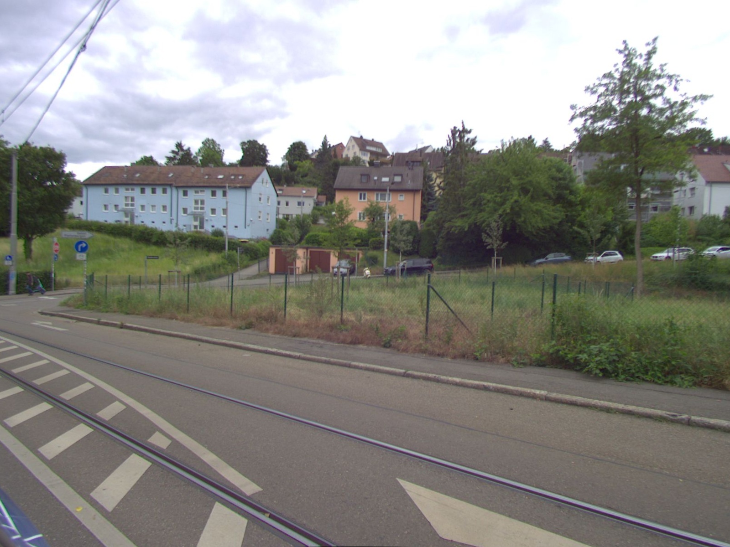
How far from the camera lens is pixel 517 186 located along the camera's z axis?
41044 mm

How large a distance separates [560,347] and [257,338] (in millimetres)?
6981

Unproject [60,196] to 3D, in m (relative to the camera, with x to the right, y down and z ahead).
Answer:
(-33.10, -8.14, 48.93)

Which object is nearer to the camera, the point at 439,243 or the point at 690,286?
the point at 690,286

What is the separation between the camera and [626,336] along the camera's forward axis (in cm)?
719

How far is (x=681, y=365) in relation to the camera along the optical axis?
6599mm

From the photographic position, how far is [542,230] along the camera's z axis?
4524 centimetres

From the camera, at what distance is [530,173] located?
4185 cm

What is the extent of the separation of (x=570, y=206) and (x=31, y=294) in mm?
49489

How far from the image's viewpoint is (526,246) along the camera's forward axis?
156 ft

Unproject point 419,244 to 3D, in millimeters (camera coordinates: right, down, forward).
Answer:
(5824, -3057, 48751)

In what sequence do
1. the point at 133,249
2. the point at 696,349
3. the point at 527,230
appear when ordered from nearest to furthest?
1. the point at 696,349
2. the point at 527,230
3. the point at 133,249

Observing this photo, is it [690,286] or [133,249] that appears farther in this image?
[133,249]

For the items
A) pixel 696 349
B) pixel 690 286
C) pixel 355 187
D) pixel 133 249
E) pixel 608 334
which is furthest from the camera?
pixel 355 187

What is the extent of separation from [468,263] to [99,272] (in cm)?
3632

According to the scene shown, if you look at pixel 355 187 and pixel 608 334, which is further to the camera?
pixel 355 187

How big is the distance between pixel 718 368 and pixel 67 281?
4227 cm

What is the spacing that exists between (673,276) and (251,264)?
4268 centimetres

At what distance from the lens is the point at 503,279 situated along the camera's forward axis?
103 feet

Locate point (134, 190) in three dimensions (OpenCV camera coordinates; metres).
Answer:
(-37.29, -12.96, 72.80)

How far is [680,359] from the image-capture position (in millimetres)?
6593

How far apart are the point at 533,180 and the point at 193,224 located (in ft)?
169

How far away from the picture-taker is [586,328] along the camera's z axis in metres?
7.77
